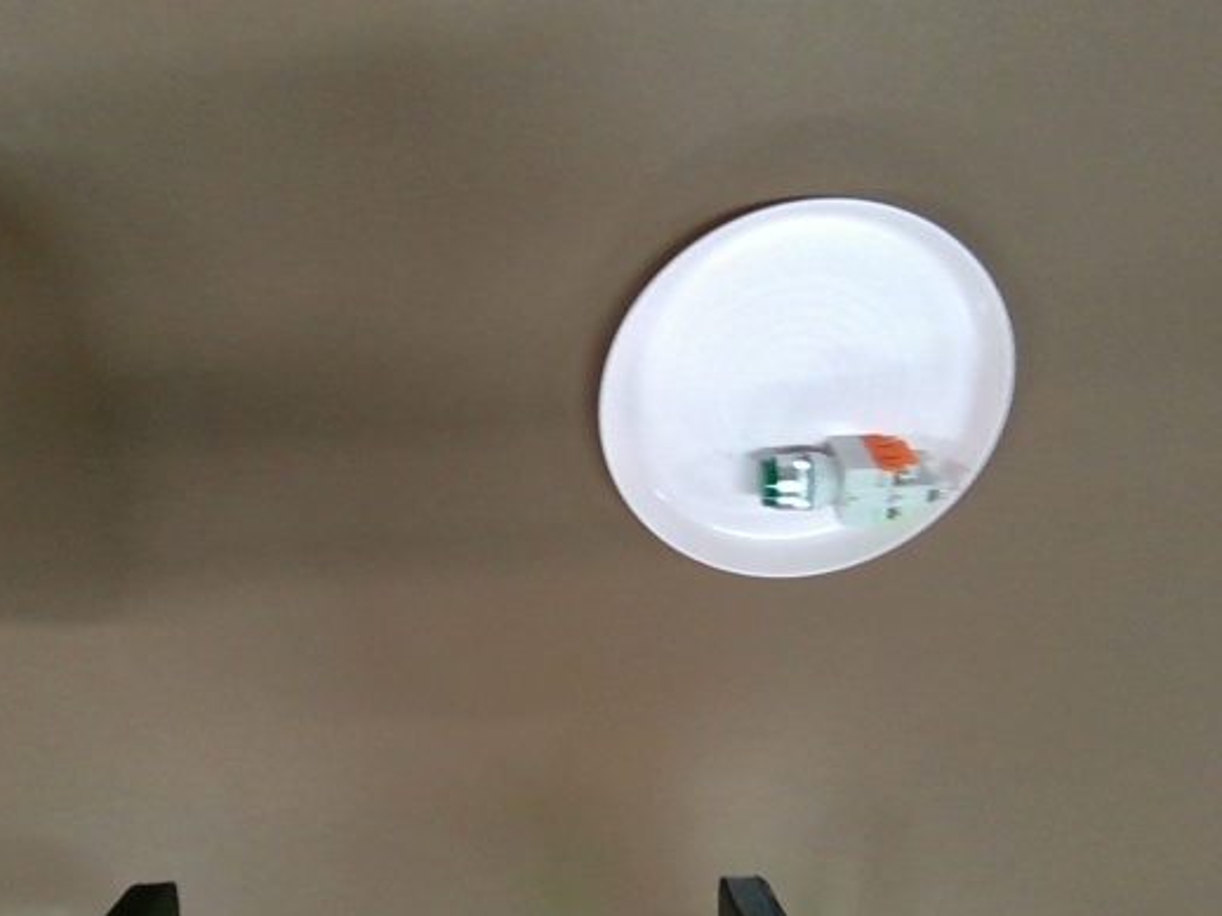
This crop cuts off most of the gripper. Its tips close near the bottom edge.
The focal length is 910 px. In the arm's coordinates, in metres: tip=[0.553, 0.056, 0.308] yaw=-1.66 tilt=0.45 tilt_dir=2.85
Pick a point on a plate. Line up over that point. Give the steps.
Plate: at (818, 319)
Where the gripper would land: (543, 343)
Error right in the image ≈ 0.124 m
Error up in the image ≈ 0.015 m
Image right, in the arm's axes = (cos(yaw), sin(yaw)) = (cos(-1.66), sin(-1.66)) = (-0.089, -0.996)
Image up, in the arm's axes = (-sin(yaw), cos(yaw)) = (0.996, -0.089)
Move = error right × image right + error up × image up = 0.124 × (-0.089, -0.996) + 0.015 × (0.996, -0.089) = (0.004, -0.125) m
Target = tip + move = (0.553, 0.056) + (0.004, -0.125) = (0.557, -0.069) m
Length of the move = √(0.004² + (-0.125)²) = 0.125 m
Lined up to begin with (within 0.02 m)? 0.125 ≥ 0.02, so no
